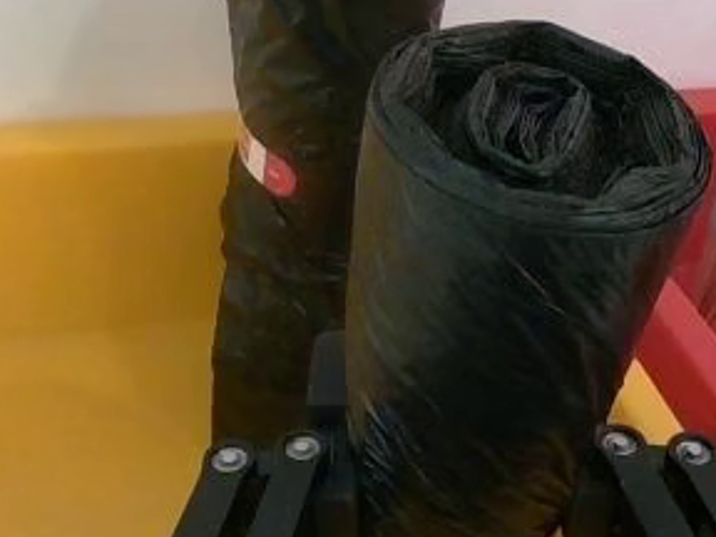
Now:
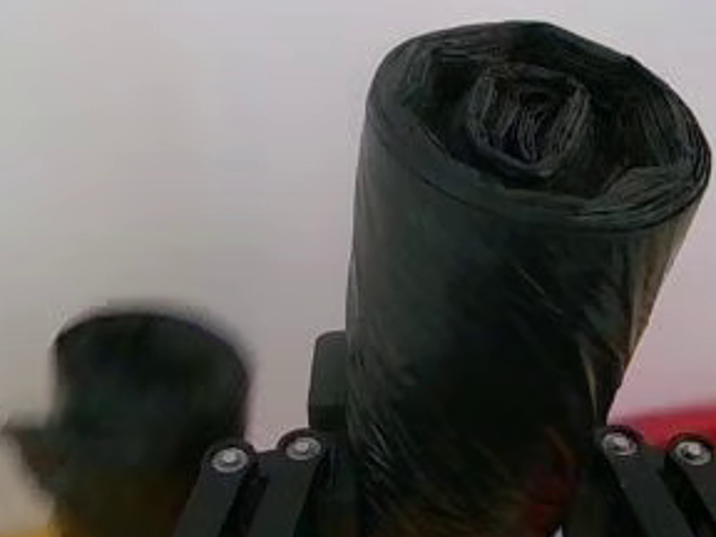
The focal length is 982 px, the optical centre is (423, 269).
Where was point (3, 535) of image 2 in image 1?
[163, 111]
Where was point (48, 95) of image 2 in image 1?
out of view
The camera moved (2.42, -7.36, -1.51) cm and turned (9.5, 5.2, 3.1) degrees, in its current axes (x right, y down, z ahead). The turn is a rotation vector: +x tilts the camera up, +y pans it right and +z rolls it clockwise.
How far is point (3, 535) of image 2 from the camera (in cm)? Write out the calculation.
In image 1: (163, 111)
Lens distortion: small
Corrected for the turn = (163, 111) rotated by (-9.5, -5.2, -3.1) degrees = (65, 290)
Shift in y = 290 − 535 = -245 px
Pixels from centre = 290 − 269 = 21 px
Depth = (focal length × move down − pixels from centre × move ahead) ÷ shift = (982 × (-7.36) − 21 × (-1.51)) ÷ (-245) = (-7227.52 − (-31.71)) ÷ (-245) = -7195.81 ÷ (-245) = 29.4 cm
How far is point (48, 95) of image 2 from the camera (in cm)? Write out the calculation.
In image 1: out of view, so can't triangulate
Depth by eye ≈ 22.7 cm
